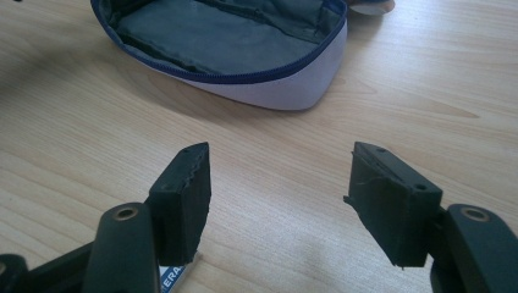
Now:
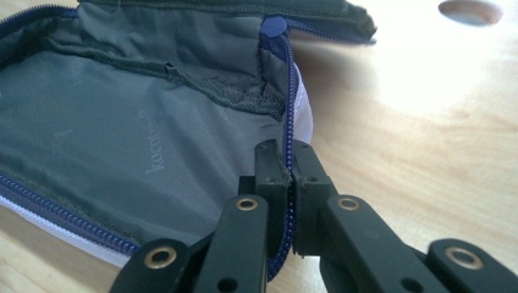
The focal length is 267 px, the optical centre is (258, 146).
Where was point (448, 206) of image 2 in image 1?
[313, 145]
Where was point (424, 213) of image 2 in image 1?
[294, 149]
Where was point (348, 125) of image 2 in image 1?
hidden
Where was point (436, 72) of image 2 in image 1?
hidden
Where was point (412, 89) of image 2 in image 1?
hidden
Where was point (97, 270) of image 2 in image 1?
[48, 194]
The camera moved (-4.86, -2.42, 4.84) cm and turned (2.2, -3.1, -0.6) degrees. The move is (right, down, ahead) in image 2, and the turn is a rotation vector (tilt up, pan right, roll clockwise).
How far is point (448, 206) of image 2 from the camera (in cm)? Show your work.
Match in image 1: (313, 145)
Lens distortion: small
With the camera's turn undone = (313, 145) rotated by (-2.2, 3.1, 0.6) degrees = (328, 156)
Parallax in x = 328 - 448 = -120 px
Pixels from centre = 328 - 258 = 70 px
Depth = (focal length * move right - pixels from centre * move ahead) / parallax = (267 * (-4.86) - 70 * 4.84) / (-120) = (-1297.62 - 338.8) / (-120) = -1636.42 / (-120) = 13.6 cm
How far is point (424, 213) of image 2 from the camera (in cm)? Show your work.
Match in image 1: (294, 149)
Lens distortion: small
With the camera's turn undone = (294, 149) rotated by (-2.2, 3.1, 0.6) degrees = (309, 160)
Parallax in x = 309 - 424 = -115 px
Pixels from centre = 309 - 258 = 51 px
Depth = (focal length * move right - pixels from centre * move ahead) / parallax = (267 * (-4.86) - 51 * 4.84) / (-115) = (-1297.62 - 246.84) / (-115) = -1544.46 / (-115) = 13.4 cm
